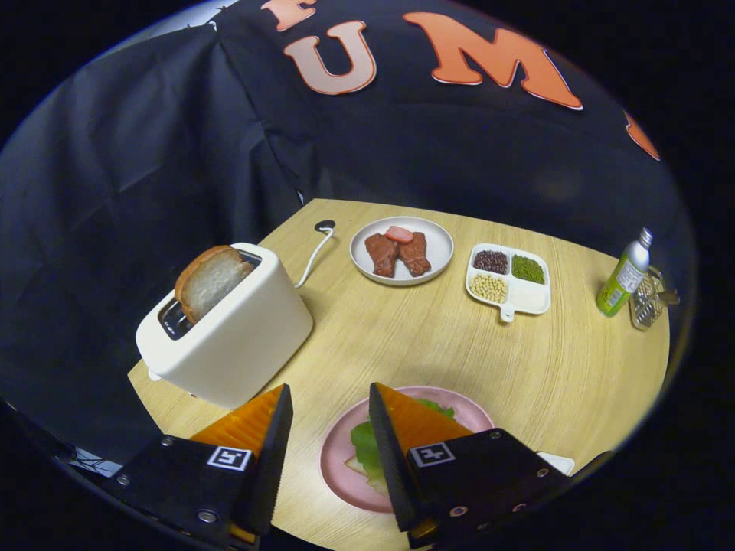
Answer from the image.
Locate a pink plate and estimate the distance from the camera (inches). (334, 456), 8 inches
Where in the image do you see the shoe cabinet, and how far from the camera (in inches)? can't see any shoe cabinet
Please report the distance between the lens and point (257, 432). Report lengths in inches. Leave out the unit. 3
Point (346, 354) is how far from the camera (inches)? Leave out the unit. 14
